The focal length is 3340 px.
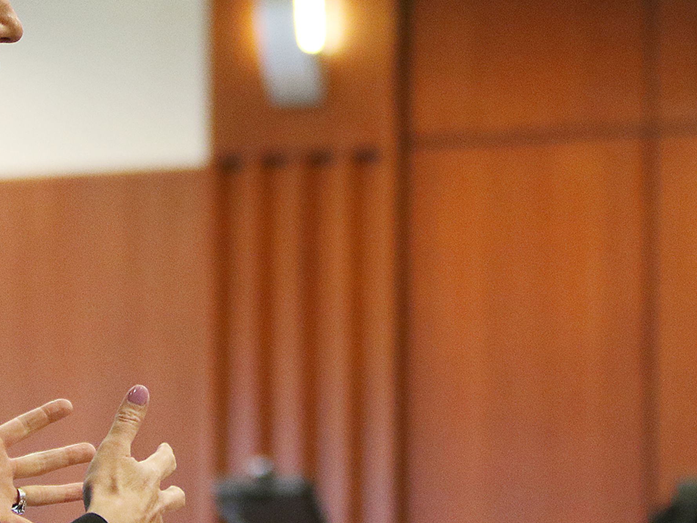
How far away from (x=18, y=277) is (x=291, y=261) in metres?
1.28

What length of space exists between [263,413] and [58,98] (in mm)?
1624

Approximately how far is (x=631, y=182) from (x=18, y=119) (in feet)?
9.01

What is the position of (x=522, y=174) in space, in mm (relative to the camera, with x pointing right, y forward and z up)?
(671, 12924, 336)

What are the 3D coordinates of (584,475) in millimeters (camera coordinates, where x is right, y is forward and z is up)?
(889, 12633, -808)

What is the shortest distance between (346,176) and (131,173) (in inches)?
39.0

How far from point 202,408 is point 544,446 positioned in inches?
59.7

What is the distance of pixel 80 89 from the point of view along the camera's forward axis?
1375 cm

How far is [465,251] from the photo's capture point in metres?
13.0

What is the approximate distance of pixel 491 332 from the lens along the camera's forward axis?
42.3 ft

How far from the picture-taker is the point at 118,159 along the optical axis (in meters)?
13.7

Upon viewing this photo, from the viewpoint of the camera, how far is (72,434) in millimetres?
13351

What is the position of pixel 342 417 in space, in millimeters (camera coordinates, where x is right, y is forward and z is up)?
(-24, 13060, -611)

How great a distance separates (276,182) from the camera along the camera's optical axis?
44.1ft

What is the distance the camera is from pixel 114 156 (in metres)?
13.7

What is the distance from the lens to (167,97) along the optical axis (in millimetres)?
13597

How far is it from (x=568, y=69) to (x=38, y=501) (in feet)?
34.5

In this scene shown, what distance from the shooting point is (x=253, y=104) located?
43.9 feet
